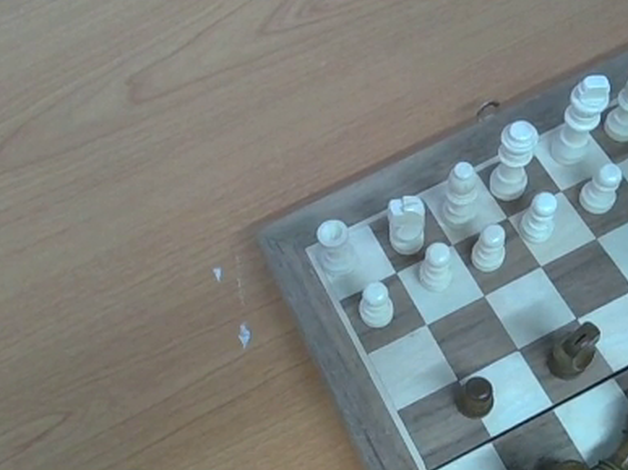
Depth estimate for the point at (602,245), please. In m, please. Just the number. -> 0.29
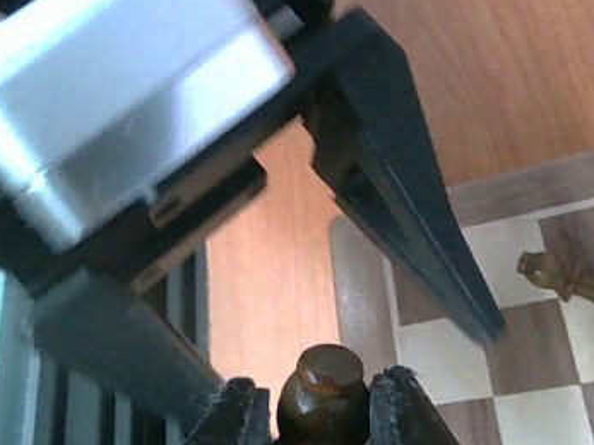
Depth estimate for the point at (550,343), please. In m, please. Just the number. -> 0.24
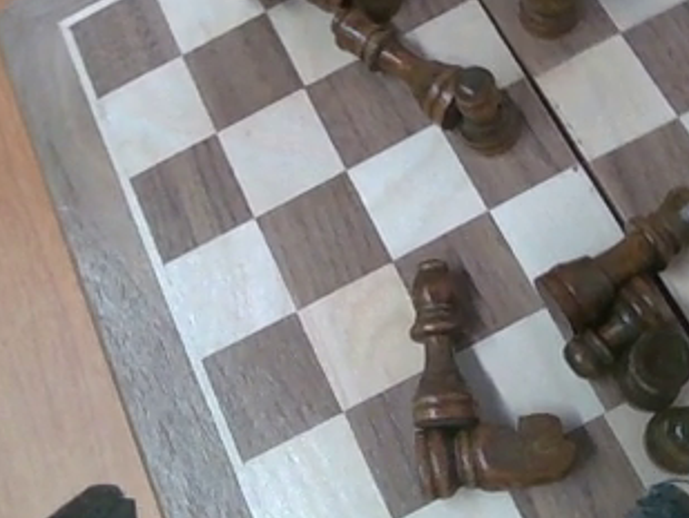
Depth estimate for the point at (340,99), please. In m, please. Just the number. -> 0.26
